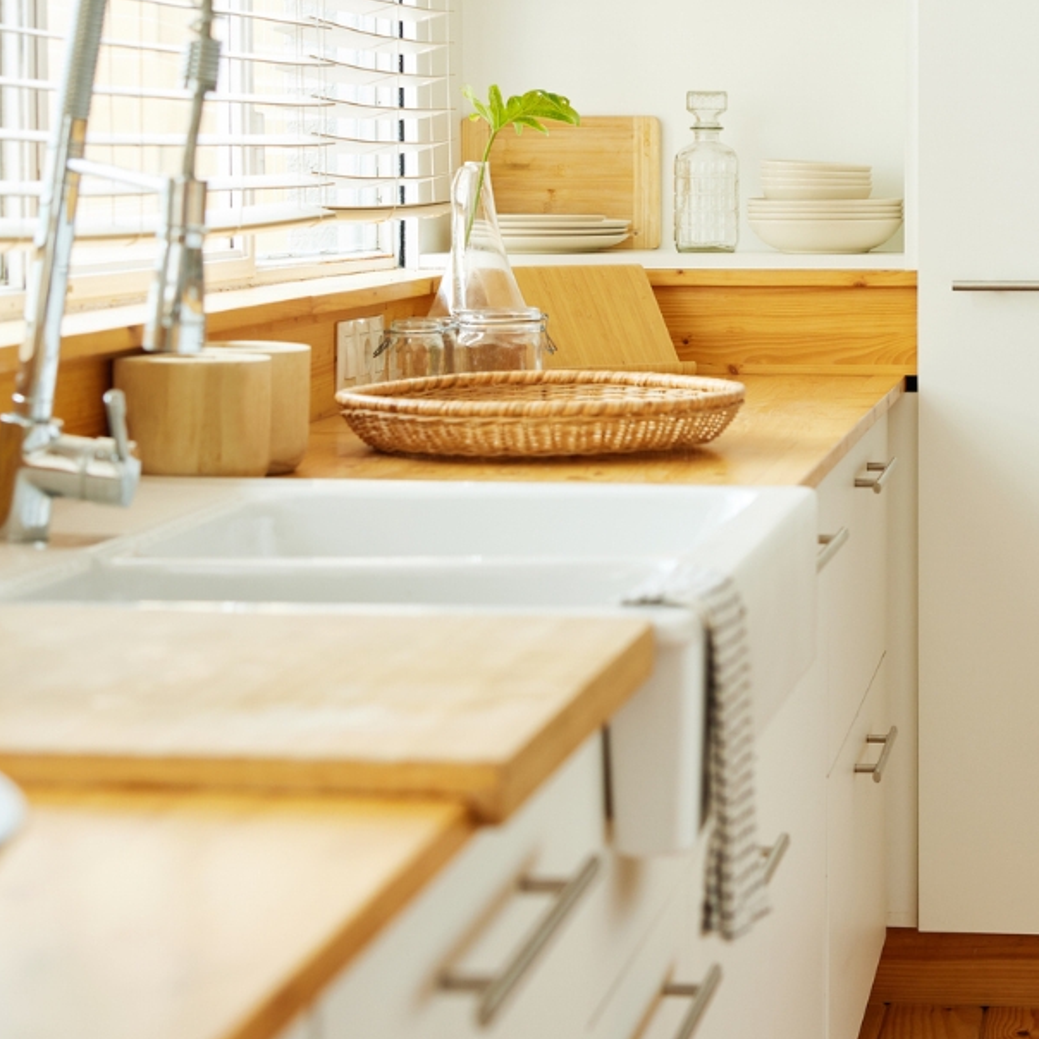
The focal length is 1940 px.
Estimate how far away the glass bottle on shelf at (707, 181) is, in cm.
296.5
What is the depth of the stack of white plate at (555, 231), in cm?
290.8
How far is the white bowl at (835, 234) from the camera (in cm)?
290.4
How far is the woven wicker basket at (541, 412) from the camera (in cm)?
189.7
